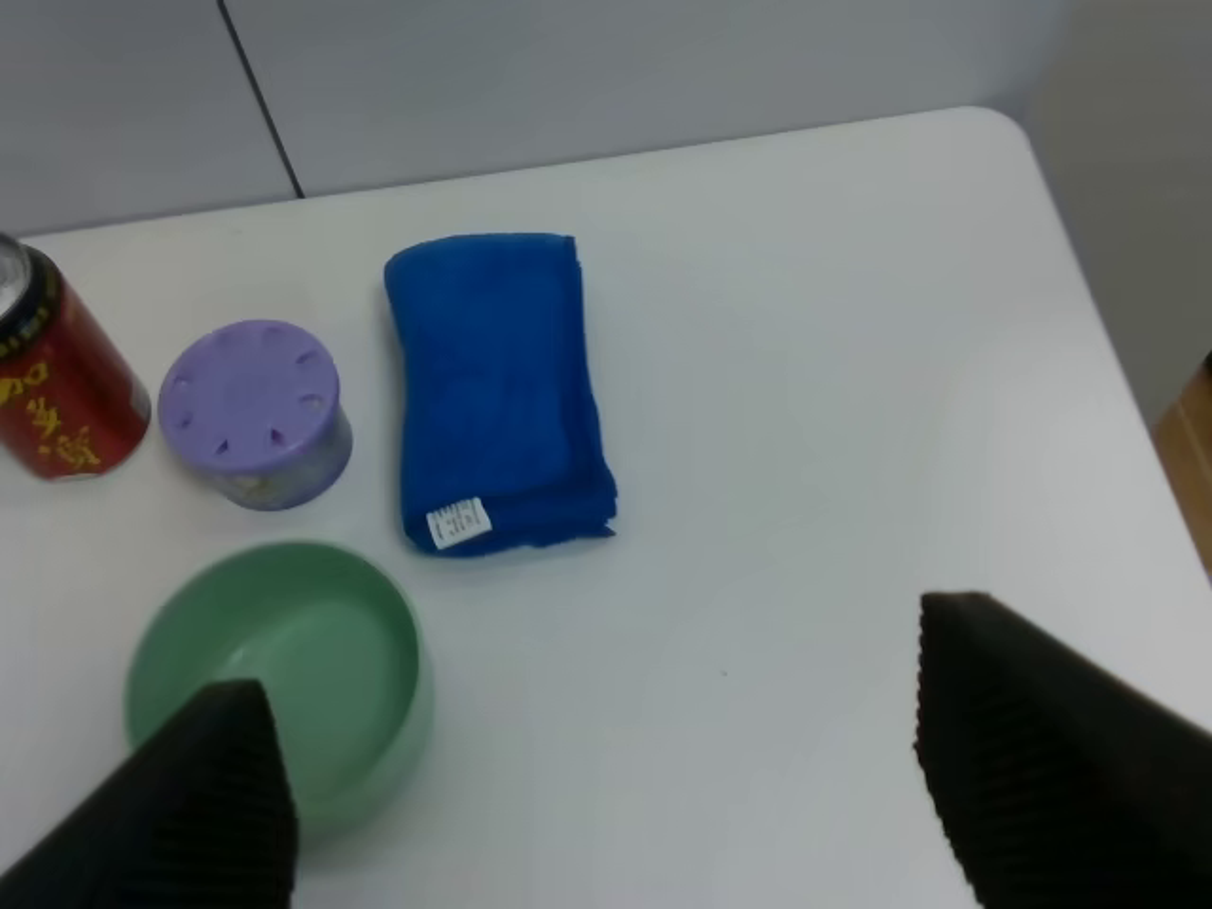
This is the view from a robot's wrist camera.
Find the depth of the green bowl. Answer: about 49.3 cm
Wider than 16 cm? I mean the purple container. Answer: no
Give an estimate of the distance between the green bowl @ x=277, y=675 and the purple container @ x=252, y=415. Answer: about 11.3 cm
